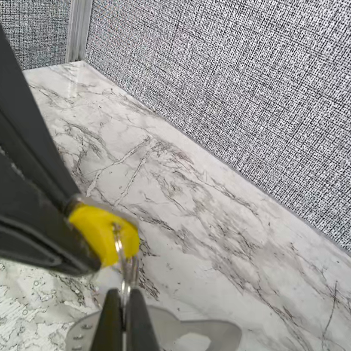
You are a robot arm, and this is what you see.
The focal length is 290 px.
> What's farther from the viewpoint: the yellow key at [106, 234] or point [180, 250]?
point [180, 250]
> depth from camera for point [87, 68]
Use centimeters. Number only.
72.7
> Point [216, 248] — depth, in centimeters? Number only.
46.2
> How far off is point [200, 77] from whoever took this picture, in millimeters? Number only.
634
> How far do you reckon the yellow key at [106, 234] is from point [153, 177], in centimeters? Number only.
43.2
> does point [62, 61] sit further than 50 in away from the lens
No
